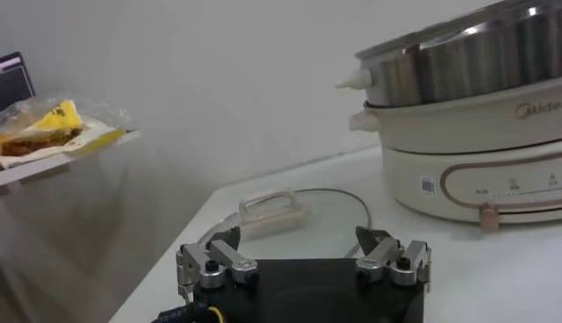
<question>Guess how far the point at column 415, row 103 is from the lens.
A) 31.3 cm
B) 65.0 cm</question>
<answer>A) 31.3 cm</answer>
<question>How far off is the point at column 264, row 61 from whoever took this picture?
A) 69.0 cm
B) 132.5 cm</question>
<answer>A) 69.0 cm</answer>
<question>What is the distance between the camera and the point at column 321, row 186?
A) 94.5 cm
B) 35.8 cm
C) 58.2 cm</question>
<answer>C) 58.2 cm</answer>
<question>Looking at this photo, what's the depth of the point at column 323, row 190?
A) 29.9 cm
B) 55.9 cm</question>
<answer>B) 55.9 cm</answer>
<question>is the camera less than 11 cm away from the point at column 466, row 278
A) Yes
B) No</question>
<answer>B) No</answer>
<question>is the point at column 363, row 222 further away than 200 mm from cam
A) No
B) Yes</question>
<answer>B) Yes</answer>
